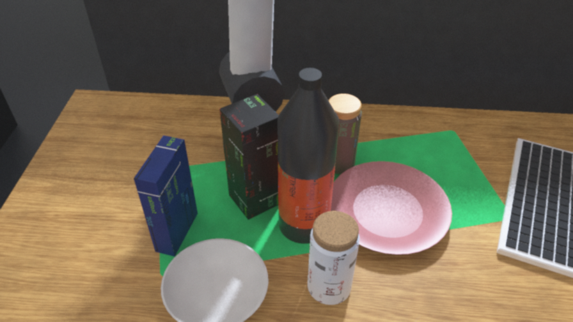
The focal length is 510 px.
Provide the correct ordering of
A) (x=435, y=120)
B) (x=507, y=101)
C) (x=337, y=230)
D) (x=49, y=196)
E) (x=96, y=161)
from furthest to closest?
(x=507, y=101), (x=435, y=120), (x=96, y=161), (x=49, y=196), (x=337, y=230)

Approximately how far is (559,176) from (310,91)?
0.56 meters

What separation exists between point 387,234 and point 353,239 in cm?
20.6

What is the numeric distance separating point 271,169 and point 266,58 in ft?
0.61

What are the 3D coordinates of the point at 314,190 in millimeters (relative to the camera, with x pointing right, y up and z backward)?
(43, -45, -768)

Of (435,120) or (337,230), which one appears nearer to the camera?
(337,230)

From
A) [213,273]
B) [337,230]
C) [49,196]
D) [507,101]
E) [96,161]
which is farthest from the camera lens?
[507,101]

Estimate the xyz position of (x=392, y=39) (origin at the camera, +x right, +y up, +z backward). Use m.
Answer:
(0.254, 0.289, -1.215)

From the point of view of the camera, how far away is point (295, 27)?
121.2cm

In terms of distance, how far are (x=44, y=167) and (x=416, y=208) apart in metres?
0.71

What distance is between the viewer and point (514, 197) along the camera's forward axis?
35.89 inches

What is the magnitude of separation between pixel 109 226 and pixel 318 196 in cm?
37.5

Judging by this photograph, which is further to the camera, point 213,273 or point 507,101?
point 507,101

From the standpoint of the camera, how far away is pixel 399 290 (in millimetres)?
794

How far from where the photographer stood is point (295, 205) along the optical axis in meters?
0.79

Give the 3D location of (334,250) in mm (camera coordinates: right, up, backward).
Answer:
(64, -120, -678)

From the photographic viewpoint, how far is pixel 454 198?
93.2 centimetres

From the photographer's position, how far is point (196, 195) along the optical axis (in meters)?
0.94

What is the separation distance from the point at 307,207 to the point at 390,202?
199mm

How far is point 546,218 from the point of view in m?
0.88

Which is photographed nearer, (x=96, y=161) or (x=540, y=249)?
(x=540, y=249)

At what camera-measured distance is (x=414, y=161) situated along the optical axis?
1.00m

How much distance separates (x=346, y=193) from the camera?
0.93 m
